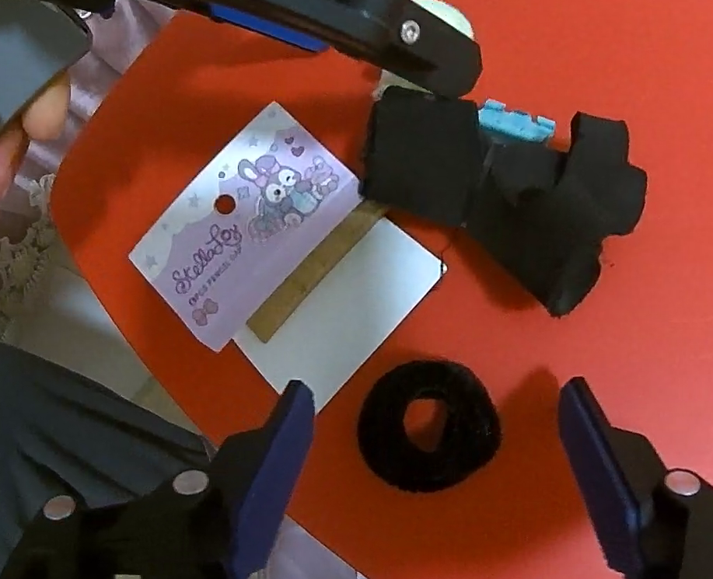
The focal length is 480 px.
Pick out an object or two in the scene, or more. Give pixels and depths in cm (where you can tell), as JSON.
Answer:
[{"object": "small teal clip", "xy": [515, 123], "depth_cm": 14.0}, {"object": "black fuzzy ring", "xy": [430, 428]}, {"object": "purple cartoon card packet", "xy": [247, 226], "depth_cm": 13.2}]

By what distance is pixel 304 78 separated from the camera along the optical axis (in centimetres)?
18.2

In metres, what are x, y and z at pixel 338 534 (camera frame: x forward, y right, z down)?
(0.130, -0.008, 0.073)

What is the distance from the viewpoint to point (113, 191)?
0.658 feet

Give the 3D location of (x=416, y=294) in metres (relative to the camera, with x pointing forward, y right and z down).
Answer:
(0.141, 0.018, 0.002)

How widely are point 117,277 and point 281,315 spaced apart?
85mm

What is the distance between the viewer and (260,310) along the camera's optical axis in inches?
6.04

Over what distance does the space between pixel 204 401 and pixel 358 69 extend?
0.446 feet

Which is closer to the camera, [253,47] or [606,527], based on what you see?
[606,527]

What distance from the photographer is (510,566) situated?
11.2cm

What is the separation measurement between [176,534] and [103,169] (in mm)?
196

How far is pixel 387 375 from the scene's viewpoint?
127 mm

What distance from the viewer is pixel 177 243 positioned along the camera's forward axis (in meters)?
0.132

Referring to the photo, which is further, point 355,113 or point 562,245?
point 355,113

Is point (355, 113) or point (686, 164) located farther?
point (355, 113)

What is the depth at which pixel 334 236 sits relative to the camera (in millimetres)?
153

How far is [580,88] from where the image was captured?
0.145 m

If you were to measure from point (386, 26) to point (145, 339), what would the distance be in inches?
5.77
